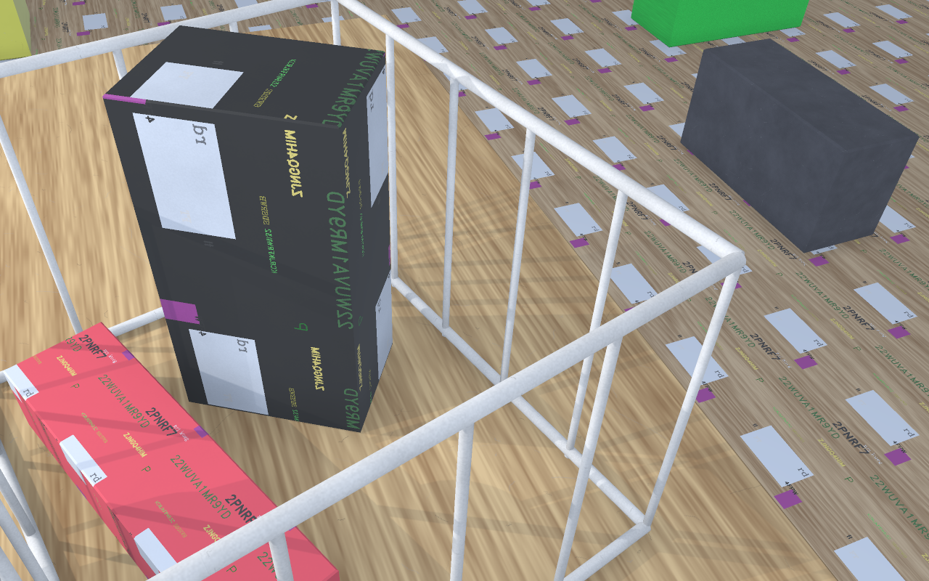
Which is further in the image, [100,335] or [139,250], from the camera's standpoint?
[139,250]

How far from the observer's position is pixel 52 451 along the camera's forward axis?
1.234ft

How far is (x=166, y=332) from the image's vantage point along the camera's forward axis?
1.473 ft

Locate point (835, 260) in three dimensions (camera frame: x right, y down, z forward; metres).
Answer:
(0.747, -0.061, 1.627)

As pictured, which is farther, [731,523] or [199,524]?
[731,523]

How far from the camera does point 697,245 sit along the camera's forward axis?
1.644m

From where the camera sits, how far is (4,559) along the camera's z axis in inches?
8.14

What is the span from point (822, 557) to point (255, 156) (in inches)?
43.03

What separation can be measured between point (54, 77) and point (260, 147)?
45.8cm

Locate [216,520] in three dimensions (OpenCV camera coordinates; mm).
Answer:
(-97, 90, 318)

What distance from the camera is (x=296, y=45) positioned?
0.333 meters

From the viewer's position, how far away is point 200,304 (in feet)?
1.188

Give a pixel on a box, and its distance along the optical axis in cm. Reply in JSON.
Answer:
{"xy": [264, 217], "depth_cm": 32.1}

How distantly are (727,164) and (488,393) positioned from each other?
67.34 inches

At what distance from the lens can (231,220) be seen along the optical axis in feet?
1.068

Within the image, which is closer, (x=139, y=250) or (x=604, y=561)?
(x=604, y=561)

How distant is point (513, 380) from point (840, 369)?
4.438ft

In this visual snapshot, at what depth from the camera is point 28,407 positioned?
363 millimetres
